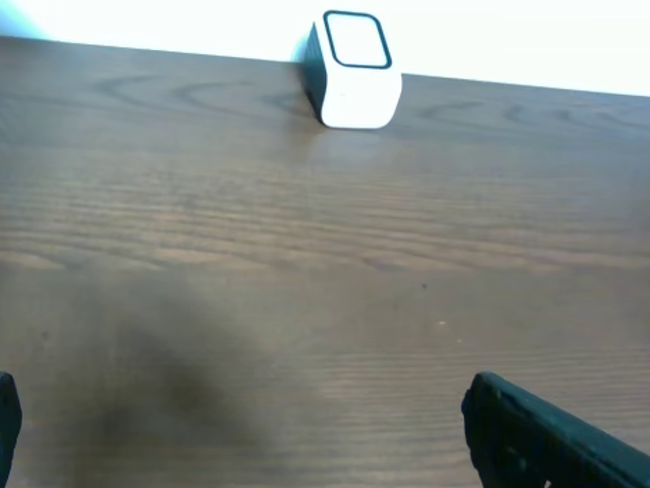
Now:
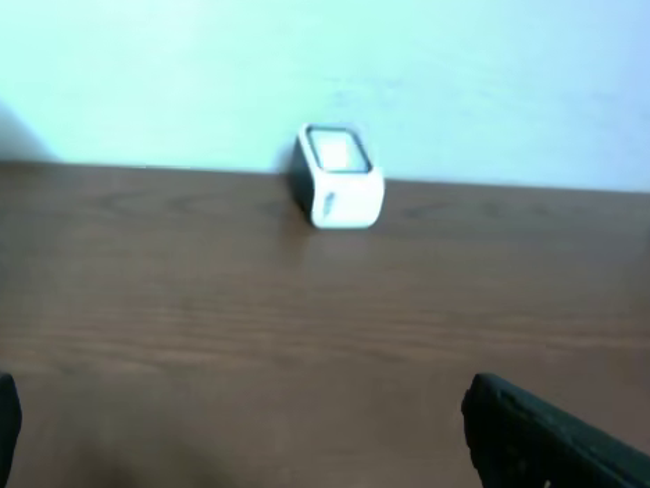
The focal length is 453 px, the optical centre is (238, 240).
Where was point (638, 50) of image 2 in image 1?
out of view
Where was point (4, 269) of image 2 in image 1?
[5, 160]
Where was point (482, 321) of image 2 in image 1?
[482, 233]
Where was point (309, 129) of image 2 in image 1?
[327, 15]
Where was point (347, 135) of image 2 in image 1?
[369, 23]
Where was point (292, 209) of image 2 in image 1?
[302, 103]
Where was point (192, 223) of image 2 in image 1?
[197, 115]
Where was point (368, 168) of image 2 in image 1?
[387, 63]
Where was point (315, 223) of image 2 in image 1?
[325, 121]
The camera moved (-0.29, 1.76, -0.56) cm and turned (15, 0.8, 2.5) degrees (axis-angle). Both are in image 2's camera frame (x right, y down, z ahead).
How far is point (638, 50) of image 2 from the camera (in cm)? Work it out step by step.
In image 1: out of view, so can't triangulate
Depth ≈ 62.4 cm
